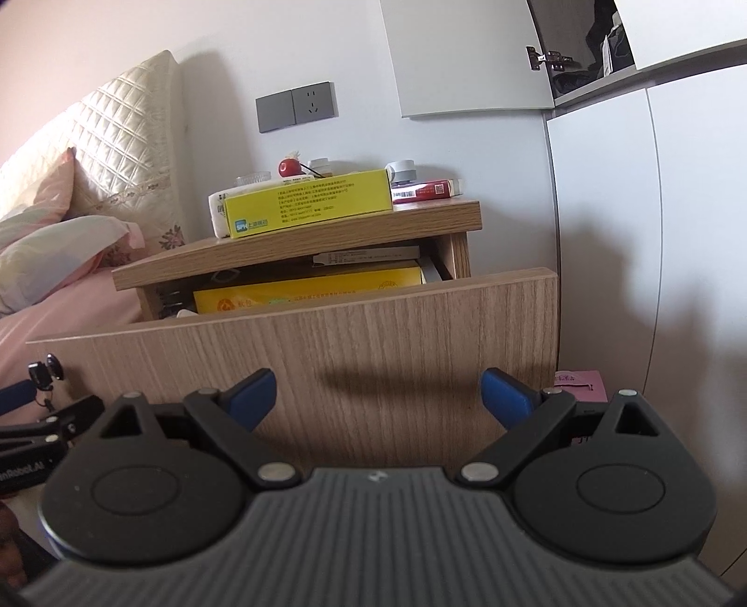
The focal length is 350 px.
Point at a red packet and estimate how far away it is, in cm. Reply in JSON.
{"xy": [427, 191], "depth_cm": 40.5}
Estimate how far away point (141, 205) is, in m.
0.582
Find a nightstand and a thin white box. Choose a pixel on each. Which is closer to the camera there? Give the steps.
Nightstand: at (299, 238), depth ≈ 29.0 cm
Thin white box: at (369, 256), depth ≈ 40.8 cm
Depths: 29.0 < 40.8
Closer: nightstand
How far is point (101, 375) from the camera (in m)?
0.172
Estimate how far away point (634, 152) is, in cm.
38.1
